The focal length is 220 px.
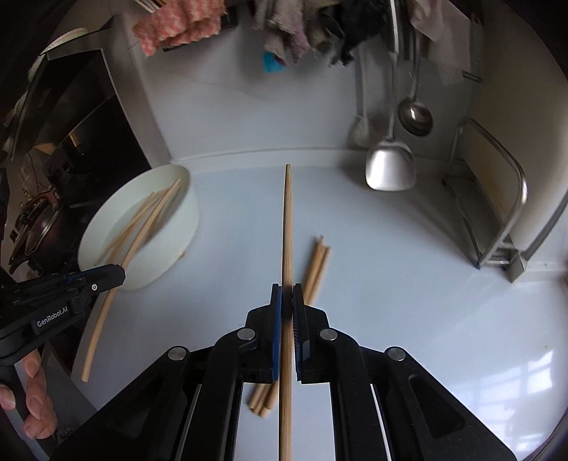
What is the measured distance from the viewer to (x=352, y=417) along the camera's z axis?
40 millimetres

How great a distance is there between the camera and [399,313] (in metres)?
0.23

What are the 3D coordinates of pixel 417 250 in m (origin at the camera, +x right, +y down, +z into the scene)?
(0.196, 0.014, 0.280)

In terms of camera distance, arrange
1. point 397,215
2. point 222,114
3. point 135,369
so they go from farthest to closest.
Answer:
point 222,114 → point 397,215 → point 135,369

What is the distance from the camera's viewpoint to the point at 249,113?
0.39 metres

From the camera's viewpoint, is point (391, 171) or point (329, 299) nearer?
point (329, 299)

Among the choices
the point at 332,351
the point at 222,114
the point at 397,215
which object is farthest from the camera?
the point at 222,114

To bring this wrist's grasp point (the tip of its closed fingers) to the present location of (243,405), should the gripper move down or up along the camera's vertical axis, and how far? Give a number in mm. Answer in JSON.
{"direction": "down", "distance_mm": 147}

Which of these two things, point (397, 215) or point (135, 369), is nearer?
point (135, 369)

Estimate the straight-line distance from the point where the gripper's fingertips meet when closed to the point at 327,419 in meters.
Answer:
0.16

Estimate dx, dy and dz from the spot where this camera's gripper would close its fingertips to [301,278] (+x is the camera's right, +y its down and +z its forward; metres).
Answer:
(0.021, 0.012, 0.156)

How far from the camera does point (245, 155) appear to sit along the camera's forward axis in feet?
1.52

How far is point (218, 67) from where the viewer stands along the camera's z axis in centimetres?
31.1

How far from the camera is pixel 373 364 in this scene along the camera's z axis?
6.6 centimetres

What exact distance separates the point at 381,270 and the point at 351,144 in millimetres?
270

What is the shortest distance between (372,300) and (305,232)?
0.14 metres

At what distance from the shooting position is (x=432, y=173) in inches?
14.69

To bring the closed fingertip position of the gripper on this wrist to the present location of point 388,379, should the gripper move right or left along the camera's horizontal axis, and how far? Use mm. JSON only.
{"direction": "right", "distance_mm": 33}

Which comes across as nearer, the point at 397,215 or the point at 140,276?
the point at 140,276

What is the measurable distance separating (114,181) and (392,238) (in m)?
0.73

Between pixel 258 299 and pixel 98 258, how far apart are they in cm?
36.9

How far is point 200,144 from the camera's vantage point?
0.47 metres

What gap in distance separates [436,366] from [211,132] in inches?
23.13

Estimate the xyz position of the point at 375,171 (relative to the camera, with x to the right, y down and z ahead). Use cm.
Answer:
(15.7, -12.1, 34.0)

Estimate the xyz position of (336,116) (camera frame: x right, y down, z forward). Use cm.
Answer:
(10.0, -23.9, 36.2)

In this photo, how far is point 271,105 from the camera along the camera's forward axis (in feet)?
1.21

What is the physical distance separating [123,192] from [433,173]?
70.7 cm
